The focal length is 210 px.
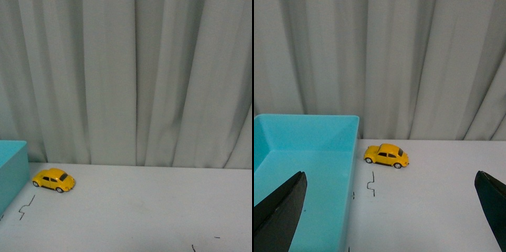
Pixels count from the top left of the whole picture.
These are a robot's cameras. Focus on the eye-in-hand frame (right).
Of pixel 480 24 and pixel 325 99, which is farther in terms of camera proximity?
pixel 325 99

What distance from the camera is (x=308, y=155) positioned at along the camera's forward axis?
511mm

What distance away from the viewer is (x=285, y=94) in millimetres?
499

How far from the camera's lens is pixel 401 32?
1.426 feet

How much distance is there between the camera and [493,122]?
0.572 metres

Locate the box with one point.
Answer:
(350, 158)

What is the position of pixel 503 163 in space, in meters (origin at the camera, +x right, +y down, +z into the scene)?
(0.301, 0.092, 0.525)

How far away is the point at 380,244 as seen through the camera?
0.335 m

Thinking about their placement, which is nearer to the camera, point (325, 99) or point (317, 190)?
point (317, 190)

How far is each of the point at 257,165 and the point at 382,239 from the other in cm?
32.5

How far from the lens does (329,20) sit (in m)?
0.417

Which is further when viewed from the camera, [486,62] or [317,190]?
[486,62]

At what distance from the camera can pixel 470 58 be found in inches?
18.13

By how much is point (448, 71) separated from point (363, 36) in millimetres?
201

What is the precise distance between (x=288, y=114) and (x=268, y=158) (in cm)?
12.2

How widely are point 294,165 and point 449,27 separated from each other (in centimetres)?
44.7

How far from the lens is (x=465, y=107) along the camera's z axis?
538 mm

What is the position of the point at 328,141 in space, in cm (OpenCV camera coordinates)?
(-12.7, 3.9, 51.5)
